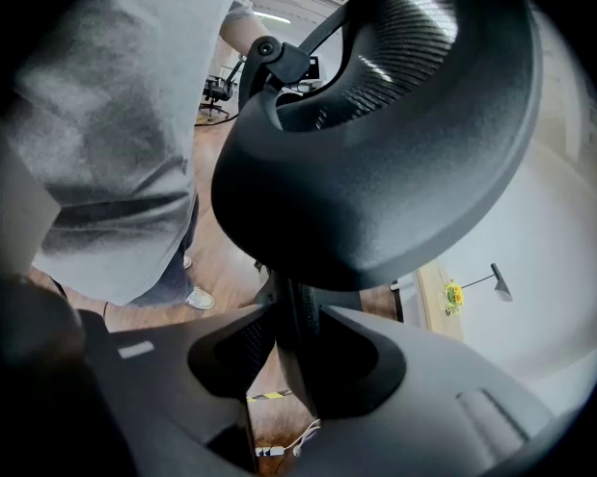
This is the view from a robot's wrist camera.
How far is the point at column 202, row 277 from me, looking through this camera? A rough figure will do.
82 cm

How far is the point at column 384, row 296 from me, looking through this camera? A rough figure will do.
156 cm

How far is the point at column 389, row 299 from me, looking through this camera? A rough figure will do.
158 cm

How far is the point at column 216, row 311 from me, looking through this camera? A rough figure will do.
77 cm

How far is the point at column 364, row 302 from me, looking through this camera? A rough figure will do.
137 cm

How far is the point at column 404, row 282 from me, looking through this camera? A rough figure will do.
154 cm

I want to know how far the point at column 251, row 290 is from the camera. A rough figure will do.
93 cm

